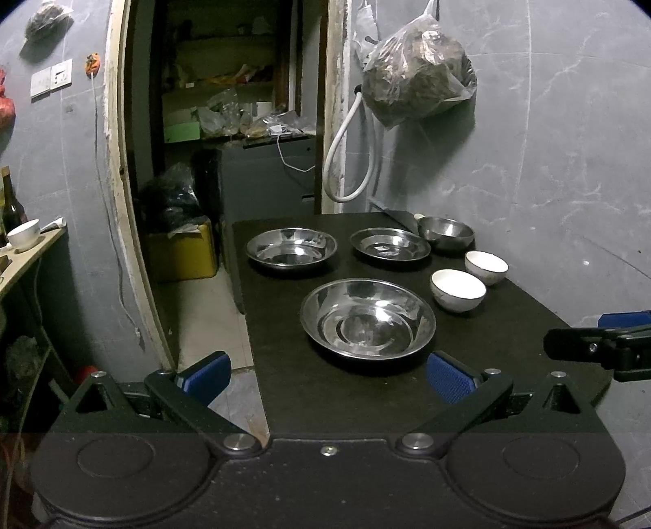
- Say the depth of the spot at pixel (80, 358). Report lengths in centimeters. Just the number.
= 91.0
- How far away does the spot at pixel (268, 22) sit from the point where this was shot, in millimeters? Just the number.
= 1529
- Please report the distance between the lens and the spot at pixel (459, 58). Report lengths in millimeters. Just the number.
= 448
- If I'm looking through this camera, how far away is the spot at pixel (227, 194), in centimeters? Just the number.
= 125.0
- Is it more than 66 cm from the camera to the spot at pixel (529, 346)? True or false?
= false
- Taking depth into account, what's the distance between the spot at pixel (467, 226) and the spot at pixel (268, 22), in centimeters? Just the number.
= 204.8
